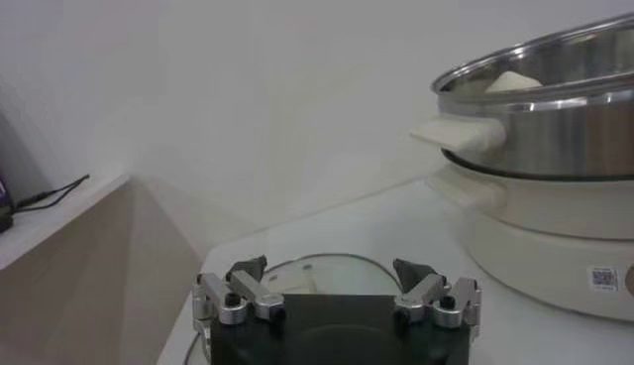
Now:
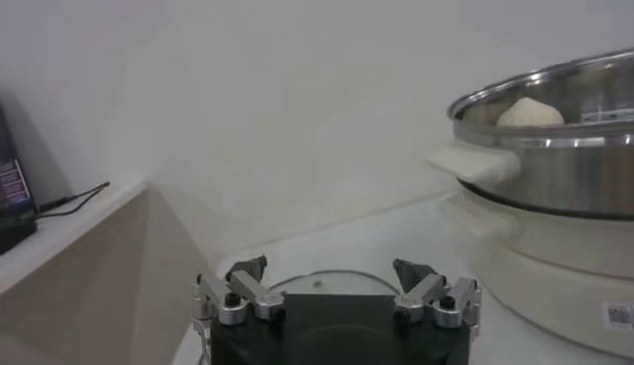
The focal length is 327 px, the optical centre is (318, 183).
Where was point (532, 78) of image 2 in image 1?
[515, 53]
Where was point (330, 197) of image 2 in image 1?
[318, 183]
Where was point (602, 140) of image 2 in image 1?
[584, 100]
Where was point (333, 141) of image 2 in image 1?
[319, 125]
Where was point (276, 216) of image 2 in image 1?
[264, 204]
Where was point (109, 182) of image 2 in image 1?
[89, 175]
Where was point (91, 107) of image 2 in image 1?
[67, 97]
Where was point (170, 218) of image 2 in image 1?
[156, 210]
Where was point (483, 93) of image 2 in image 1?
[467, 69]
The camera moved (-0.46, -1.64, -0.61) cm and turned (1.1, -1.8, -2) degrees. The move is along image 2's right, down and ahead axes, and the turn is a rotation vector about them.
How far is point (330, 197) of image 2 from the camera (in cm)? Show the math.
Same point in image 1: (318, 183)
Lens distortion: small
Without the rotation = (318, 183) rotated by (-1.1, 1.8, 2) degrees = (328, 189)
Shift in y = 189 - 197 = -8 px, too small to triangulate
Depth by eye ~ 66.1 cm
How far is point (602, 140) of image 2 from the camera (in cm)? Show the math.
Same point in image 1: (584, 100)
Lens distortion: small
Without the rotation = (584, 100) rotated by (-1.1, 1.8, 2) degrees = (603, 114)
Shift in y = 114 - 140 = -26 px
Pixels from centre = 114 - 183 = -69 px
Depth = (focal length * move down - pixels from centre * move ahead) / shift = (327 * (-1.64) - (-69) * (-0.61)) / (-26) = (-536.28 - 42.09) / (-26) = -578.37 / (-26) = 22.2 cm
